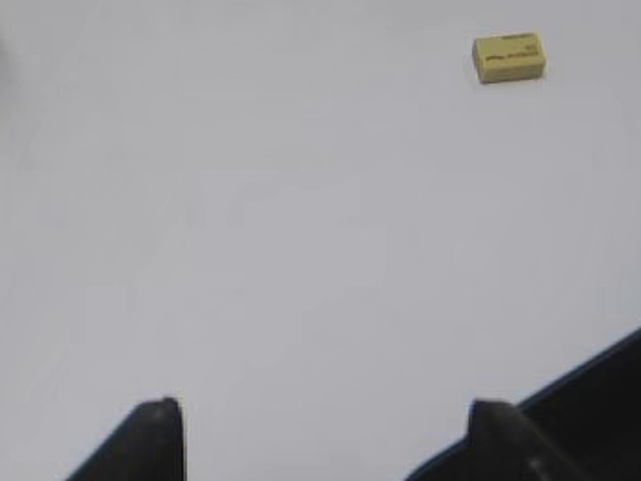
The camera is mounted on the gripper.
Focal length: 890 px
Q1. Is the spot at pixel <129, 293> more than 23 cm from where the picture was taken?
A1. Yes

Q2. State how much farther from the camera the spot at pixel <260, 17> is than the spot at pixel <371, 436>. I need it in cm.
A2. Depth-wise, the spot at pixel <260, 17> exceeds the spot at pixel <371, 436> by 12.0 cm.

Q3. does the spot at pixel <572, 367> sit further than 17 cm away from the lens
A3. Yes

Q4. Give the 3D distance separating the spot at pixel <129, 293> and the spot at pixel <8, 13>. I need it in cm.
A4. As the crow flies, the spot at pixel <129, 293> to the spot at pixel <8, 13> is 18.6 cm.

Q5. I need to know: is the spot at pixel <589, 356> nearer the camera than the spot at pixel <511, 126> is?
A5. Yes

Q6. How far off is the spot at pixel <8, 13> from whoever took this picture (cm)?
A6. The z-distance from the camera to the spot at pixel <8, 13> is 46.6 cm.

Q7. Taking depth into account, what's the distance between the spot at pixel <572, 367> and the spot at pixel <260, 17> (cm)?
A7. The spot at pixel <572, 367> and the spot at pixel <260, 17> sit about 23.9 cm from each other.

